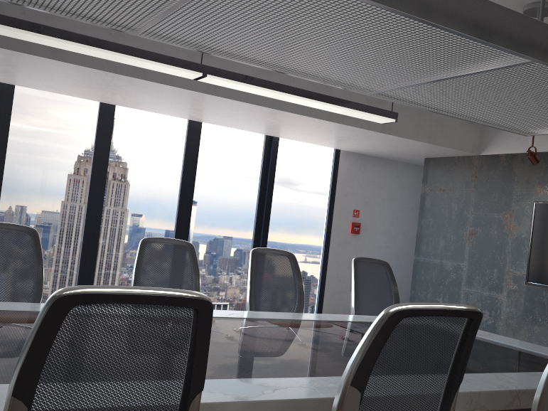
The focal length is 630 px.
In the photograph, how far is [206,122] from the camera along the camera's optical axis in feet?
26.2

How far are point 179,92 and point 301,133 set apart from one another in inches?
85.7

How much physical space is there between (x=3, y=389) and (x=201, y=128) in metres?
6.51

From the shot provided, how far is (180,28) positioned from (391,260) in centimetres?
709

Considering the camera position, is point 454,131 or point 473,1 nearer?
point 473,1

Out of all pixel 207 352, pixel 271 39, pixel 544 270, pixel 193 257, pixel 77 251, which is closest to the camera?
pixel 207 352

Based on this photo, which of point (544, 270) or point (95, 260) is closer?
point (544, 270)

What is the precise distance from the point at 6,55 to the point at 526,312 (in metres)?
6.04

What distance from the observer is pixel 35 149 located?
723 centimetres

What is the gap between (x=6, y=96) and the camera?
23.1ft

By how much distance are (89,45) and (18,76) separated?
2215mm

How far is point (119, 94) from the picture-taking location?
6701 millimetres

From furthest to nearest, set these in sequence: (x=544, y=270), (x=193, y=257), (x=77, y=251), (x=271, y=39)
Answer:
(x=77, y=251)
(x=544, y=270)
(x=193, y=257)
(x=271, y=39)

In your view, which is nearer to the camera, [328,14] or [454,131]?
[328,14]

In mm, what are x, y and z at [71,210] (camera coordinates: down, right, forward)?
(63, -2395, 7448)

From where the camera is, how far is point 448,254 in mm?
8311

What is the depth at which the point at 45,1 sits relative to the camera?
3.13 metres

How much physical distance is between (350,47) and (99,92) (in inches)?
161

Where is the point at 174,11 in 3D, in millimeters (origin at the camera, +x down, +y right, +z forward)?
(-942, -484, 3062)

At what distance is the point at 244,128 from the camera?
8.09 meters

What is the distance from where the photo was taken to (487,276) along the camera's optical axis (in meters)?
7.72

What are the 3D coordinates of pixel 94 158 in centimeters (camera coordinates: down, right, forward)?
(-57, -215, 755)

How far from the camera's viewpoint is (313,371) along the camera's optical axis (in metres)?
2.65
